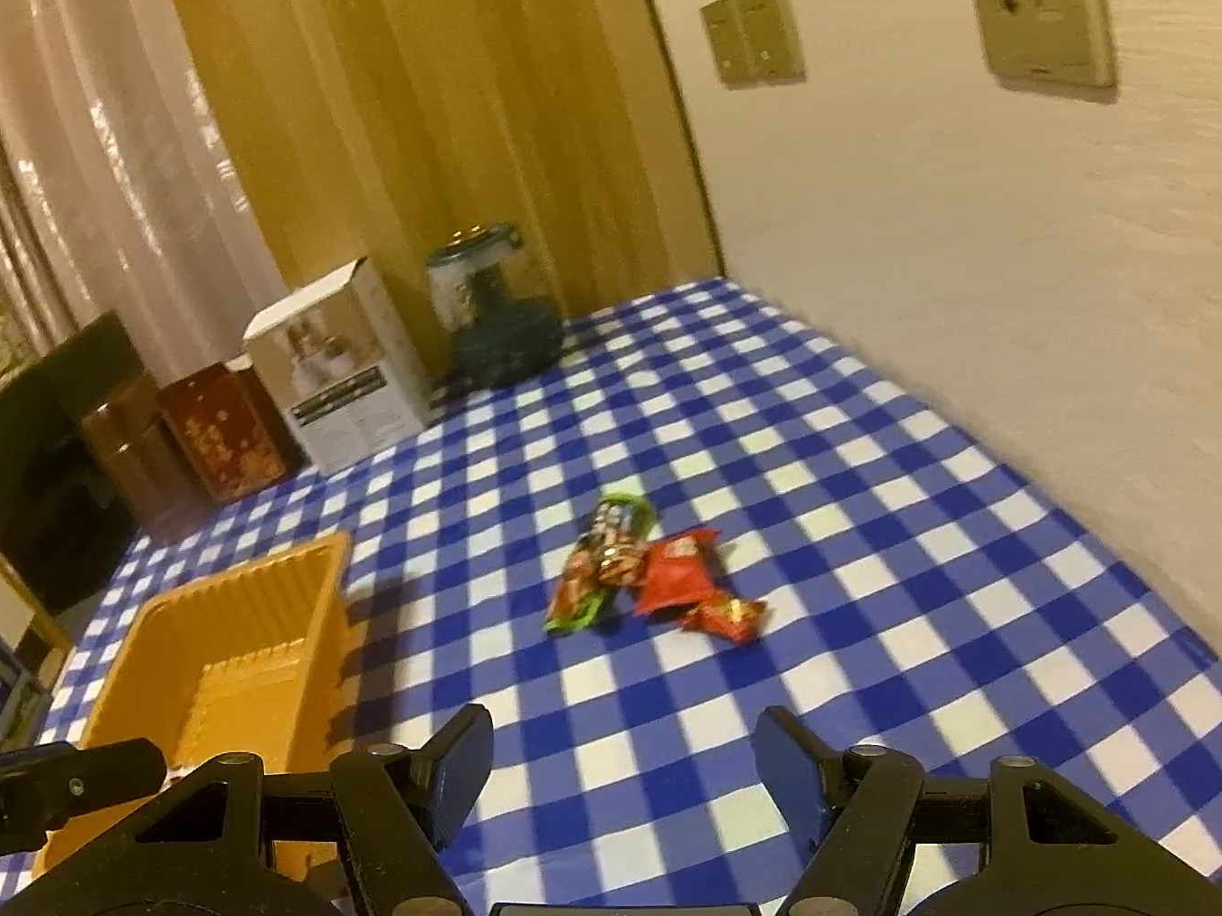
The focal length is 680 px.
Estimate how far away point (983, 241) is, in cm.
33.0
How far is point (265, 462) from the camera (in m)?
0.707
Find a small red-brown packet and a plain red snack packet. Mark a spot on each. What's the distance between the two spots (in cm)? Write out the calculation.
Small red-brown packet: at (734, 618), depth ≈ 35.5 cm
Plain red snack packet: at (678, 561), depth ≈ 38.3 cm
Gap across the image ≈ 4.0 cm
Depth gap = 38.3 − 35.5 = 2.8 cm
Straight-line distance = √(gap across the image² + depth gap²) = √(4.0² + 2.8²) = 4.9 cm
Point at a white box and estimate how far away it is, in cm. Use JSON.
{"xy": [332, 354], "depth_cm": 62.2}
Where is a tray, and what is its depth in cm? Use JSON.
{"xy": [231, 659], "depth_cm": 48.8}
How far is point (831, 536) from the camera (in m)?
0.402
